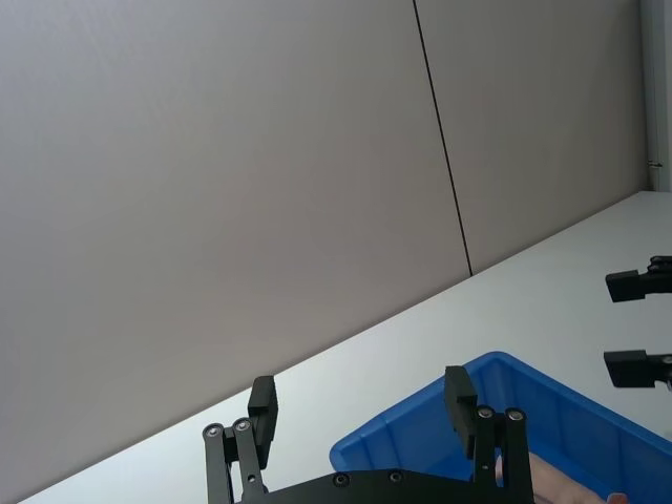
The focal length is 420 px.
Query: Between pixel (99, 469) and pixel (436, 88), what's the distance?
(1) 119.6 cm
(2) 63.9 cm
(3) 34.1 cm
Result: 2
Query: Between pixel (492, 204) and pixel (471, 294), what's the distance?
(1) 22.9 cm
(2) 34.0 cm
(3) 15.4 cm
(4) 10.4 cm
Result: 3
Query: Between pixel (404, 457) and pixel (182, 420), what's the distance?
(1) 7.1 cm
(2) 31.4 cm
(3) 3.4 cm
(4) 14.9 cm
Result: 2
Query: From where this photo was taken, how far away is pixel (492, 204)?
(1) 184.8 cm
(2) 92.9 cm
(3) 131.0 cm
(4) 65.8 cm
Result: 4
